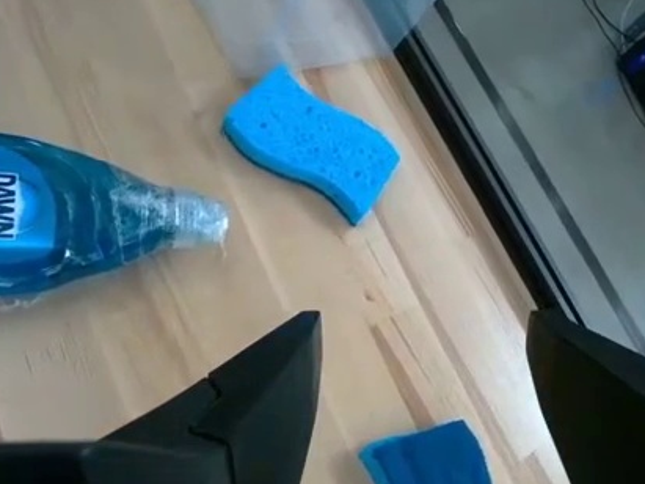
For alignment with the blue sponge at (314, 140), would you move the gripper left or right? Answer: left
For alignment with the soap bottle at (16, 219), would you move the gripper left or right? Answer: left
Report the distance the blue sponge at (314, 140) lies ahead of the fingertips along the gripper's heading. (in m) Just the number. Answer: 0.232
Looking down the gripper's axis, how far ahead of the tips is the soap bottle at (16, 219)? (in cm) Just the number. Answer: 10.0
